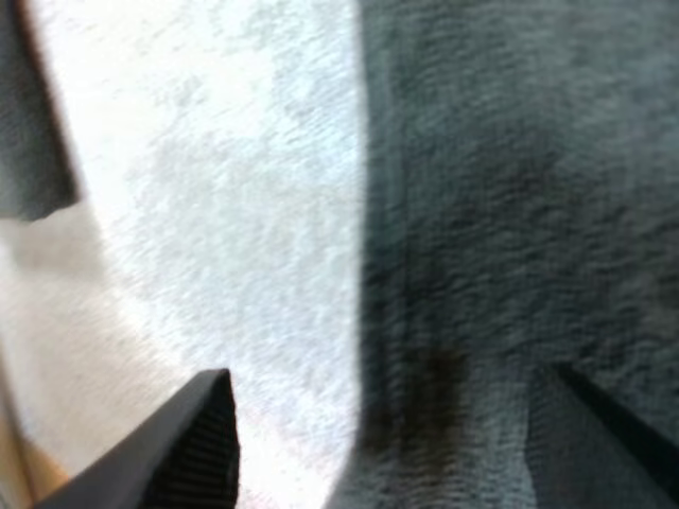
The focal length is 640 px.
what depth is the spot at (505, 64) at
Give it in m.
0.139 m.
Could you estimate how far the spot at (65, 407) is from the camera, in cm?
40.6 cm.
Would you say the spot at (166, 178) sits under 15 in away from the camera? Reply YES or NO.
YES.
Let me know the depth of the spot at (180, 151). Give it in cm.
24.0 cm.
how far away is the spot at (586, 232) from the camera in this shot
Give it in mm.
139 mm.
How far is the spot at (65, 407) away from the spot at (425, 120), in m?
0.340 m.
